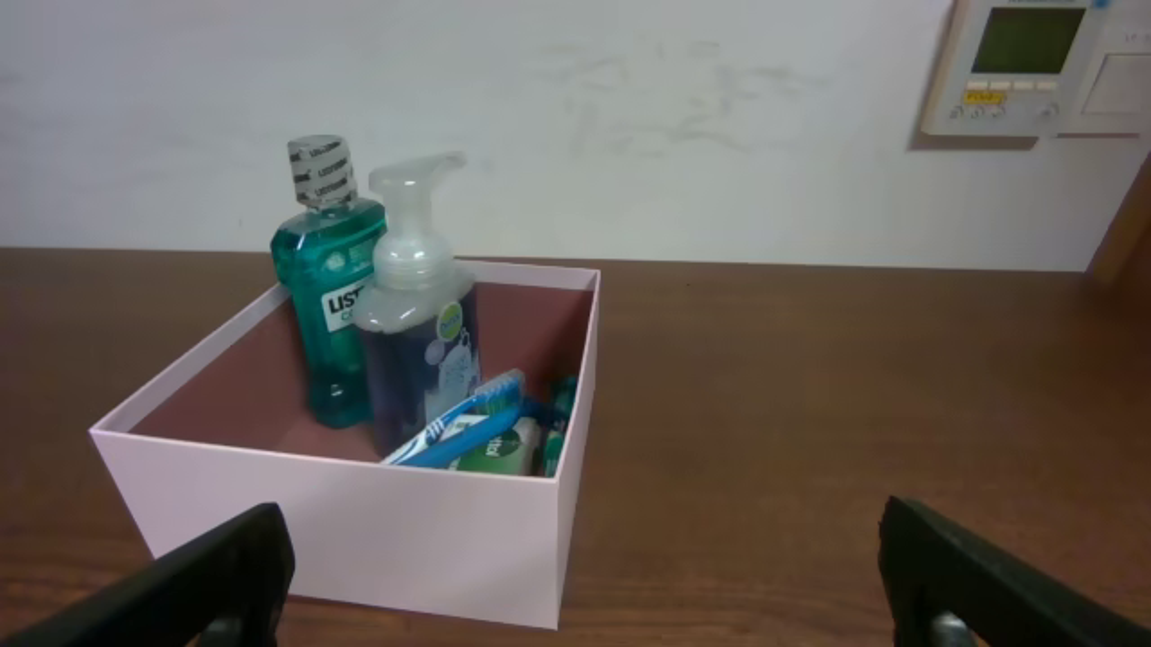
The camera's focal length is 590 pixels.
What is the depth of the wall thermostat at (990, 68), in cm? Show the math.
Real size ≈ 13.3 cm
Edge pixels: (937, 68), (1087, 68)
Apparent size = 1087 - 937 = 150 px
Distance from the camera = focal length · real size / apparent size = 590 · 13.3 / 150 = 52.3 cm
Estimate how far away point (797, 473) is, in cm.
34.8
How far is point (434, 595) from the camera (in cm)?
25.7
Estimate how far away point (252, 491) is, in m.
0.235
